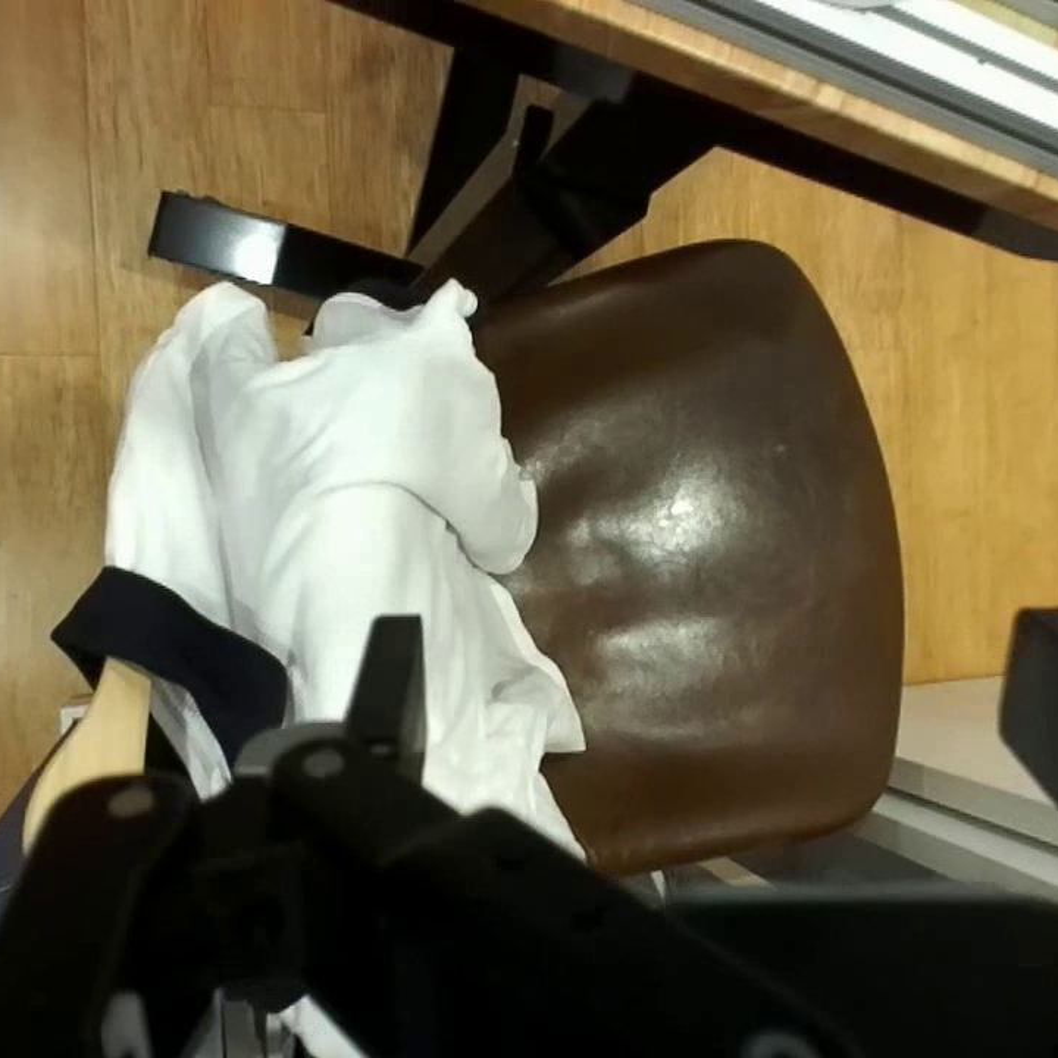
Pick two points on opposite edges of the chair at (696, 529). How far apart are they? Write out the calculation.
True size ≈ 54.3 cm
Edge pixels: (641, 258), (761, 847)
Size in pixels = √((761 − 641)² + (847 − 258)²) = 601 px
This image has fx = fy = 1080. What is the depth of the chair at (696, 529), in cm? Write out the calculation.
Depth = focal length × true size ÷ size in pixels = 1080 × 54.3 ÷ 601 = 97.6 cm
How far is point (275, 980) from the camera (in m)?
0.111
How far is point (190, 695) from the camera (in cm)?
46.1
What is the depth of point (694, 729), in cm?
97.0
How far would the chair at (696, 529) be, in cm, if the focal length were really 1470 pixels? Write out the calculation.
Depth = focal length × true size ÷ size in pixels = 1470 × 54.3 ÷ 601 = 132.8 cm
